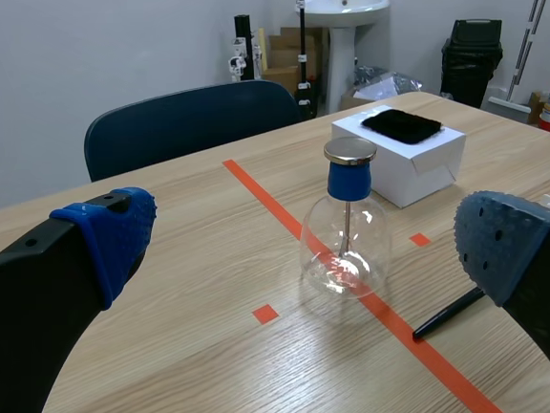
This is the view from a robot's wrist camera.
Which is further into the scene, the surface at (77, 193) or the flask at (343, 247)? The surface at (77, 193)
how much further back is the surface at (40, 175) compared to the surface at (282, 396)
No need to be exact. 44 inches
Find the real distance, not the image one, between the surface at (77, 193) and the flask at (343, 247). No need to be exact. 17 inches
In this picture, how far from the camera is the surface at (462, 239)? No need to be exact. 4 inches
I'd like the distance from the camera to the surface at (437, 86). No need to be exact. 100 inches
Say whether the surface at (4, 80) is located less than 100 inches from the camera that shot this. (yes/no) Yes
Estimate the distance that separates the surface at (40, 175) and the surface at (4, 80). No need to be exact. 14 inches
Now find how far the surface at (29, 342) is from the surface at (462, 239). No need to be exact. 4 inches
